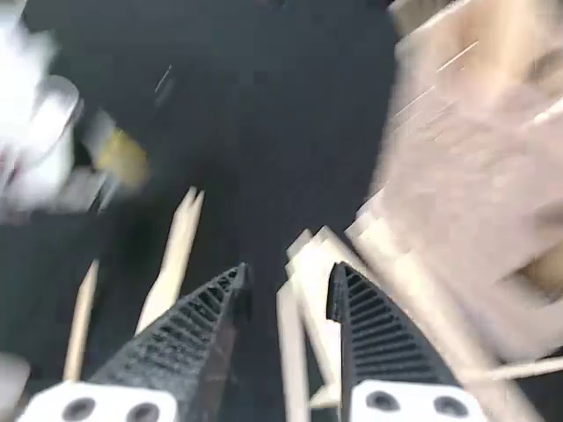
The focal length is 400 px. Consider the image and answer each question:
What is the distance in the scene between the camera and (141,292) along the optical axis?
0.271 metres

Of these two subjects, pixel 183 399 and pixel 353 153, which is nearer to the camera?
pixel 183 399

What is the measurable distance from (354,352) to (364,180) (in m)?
0.226

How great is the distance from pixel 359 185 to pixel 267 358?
13.9cm

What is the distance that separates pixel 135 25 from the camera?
40.1cm

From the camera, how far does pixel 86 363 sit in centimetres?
25.0

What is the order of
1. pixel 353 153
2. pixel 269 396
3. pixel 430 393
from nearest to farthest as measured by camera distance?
pixel 430 393 → pixel 269 396 → pixel 353 153

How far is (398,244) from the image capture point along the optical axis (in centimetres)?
27.9

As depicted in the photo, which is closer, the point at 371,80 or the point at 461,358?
the point at 461,358

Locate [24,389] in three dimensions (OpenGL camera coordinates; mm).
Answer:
(-155, -113, -245)

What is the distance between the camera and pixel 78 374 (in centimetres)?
24.7

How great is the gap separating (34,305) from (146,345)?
0.226m

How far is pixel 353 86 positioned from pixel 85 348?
28.4cm

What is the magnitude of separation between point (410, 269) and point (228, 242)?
0.127m

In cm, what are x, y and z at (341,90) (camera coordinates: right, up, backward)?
(5.6, 9.8, -34.4)

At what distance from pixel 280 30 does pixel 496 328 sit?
30.9 centimetres

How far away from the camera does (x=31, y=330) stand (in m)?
0.262

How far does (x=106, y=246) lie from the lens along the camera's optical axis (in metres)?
0.287

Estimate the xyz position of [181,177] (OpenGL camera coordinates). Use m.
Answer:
(-0.074, 0.022, -0.313)

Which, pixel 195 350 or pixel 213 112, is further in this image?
pixel 213 112

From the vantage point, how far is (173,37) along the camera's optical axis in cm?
38.9

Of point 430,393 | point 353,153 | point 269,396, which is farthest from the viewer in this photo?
point 353,153

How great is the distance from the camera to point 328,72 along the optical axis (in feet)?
1.164
